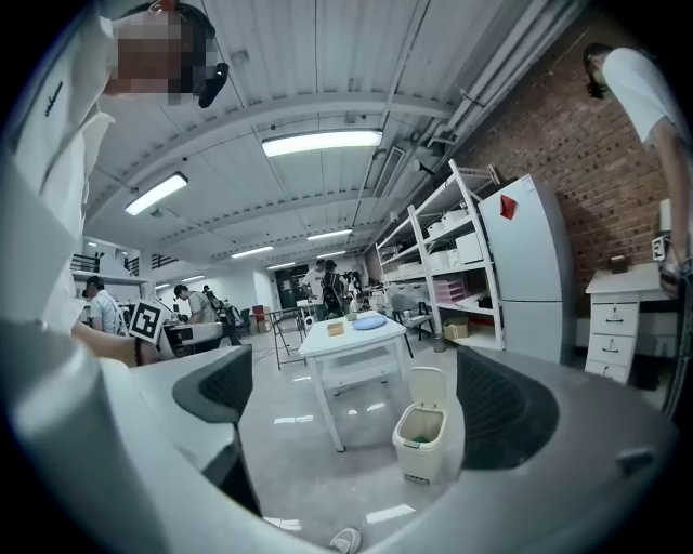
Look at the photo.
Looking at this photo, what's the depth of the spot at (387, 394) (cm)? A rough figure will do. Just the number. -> 131
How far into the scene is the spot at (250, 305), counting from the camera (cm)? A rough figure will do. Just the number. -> 519
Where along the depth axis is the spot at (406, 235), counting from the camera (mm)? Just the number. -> 3198
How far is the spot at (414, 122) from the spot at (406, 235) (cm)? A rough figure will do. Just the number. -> 202
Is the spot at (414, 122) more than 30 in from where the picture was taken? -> Yes
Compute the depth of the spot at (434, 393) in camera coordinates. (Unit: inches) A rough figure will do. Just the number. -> 25
